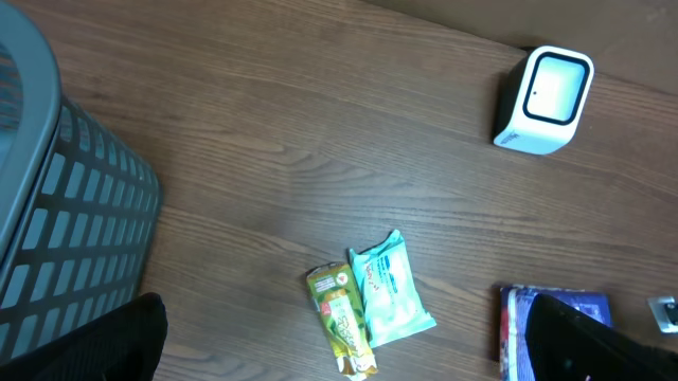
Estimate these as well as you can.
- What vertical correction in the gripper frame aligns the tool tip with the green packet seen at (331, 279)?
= down 20.6 cm
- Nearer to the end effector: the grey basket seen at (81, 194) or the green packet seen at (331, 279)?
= grey basket
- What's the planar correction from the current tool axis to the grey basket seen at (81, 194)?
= left 19.3 cm, down 4.1 cm
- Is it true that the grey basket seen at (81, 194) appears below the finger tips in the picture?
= no
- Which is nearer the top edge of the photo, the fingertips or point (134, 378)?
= the fingertips
